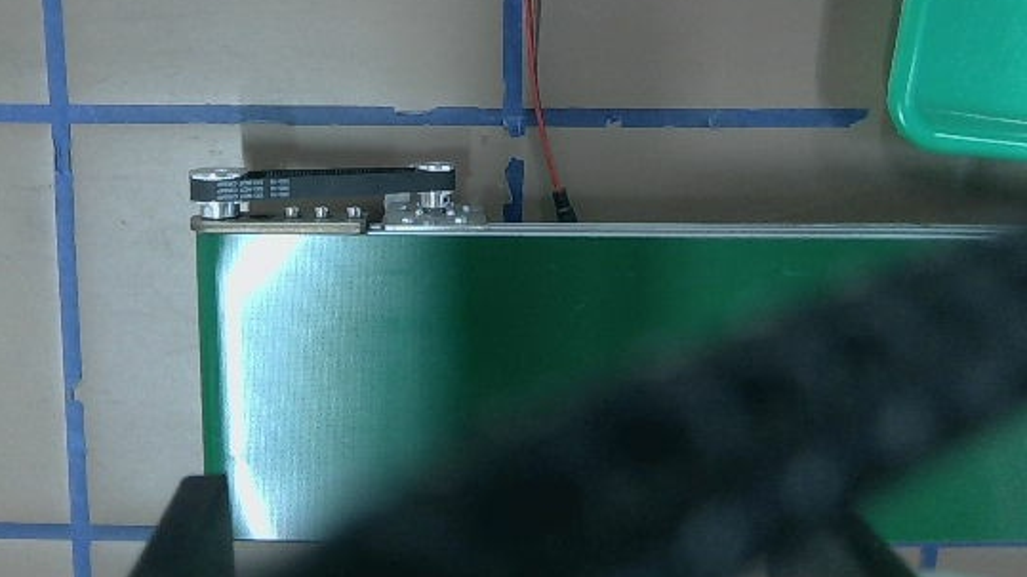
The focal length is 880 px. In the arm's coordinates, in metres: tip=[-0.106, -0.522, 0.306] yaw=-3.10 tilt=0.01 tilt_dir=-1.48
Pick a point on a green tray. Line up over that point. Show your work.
Green tray: pixel (957, 92)
Where the gripper would land: (454, 243)
Error right in the picture ≈ 0.264 m
Error up in the picture ≈ 0.062 m
Picture right, in the arm's axes = (cos(yaw), sin(yaw)) = (cos(-3.10), sin(-3.10)) = (-0.999, -0.042)
Picture up, in the arm's axes = (-sin(yaw), cos(yaw)) = (0.042, -0.999)
Move = error right × picture right + error up × picture up = 0.264 × (-0.999, -0.042) + 0.062 × (0.042, -0.999) = (-0.261, -0.073) m
New position = tip + move = (-0.106, -0.522) + (-0.261, -0.073) = (-0.367, -0.595) m
Length of the move = √((-0.261)² + (-0.073)²) = 0.271 m
Already lined up (within 0.02 m)? 0.271 ≥ 0.02, so no
